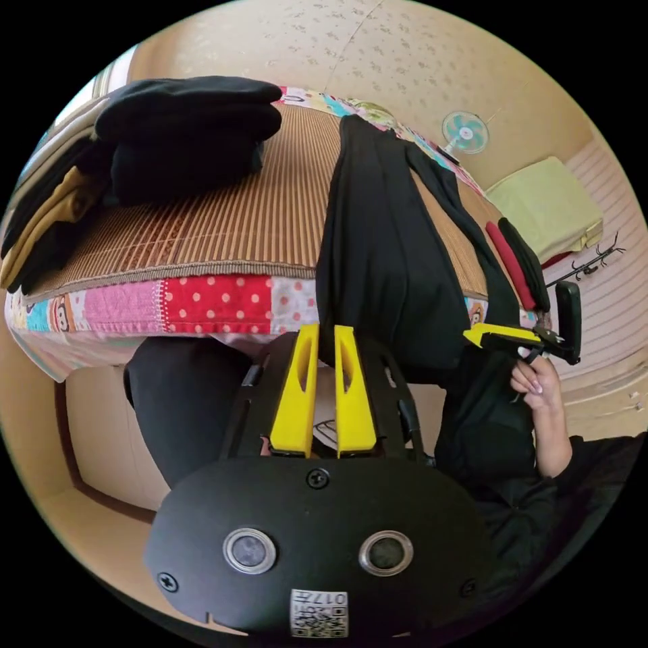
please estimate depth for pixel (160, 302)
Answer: about 140 millimetres
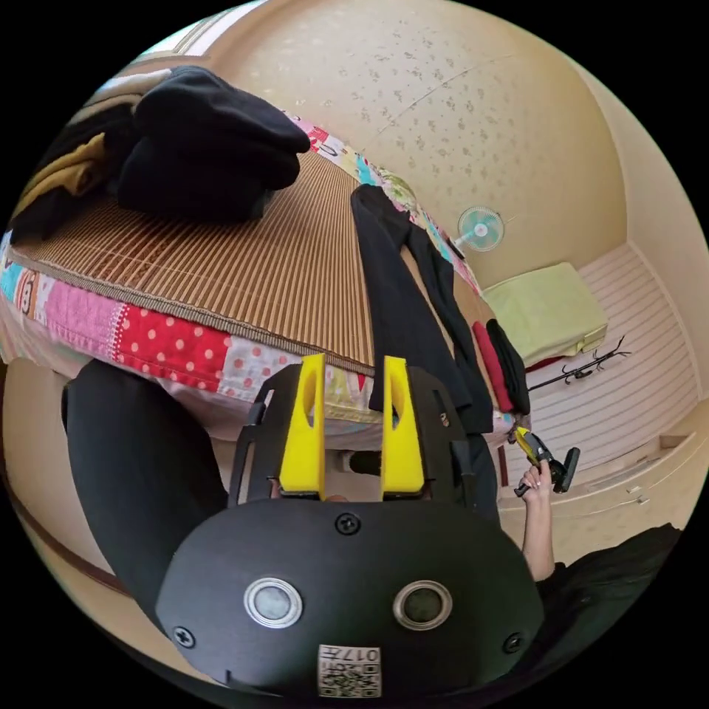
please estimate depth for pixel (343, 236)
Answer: about 364 millimetres
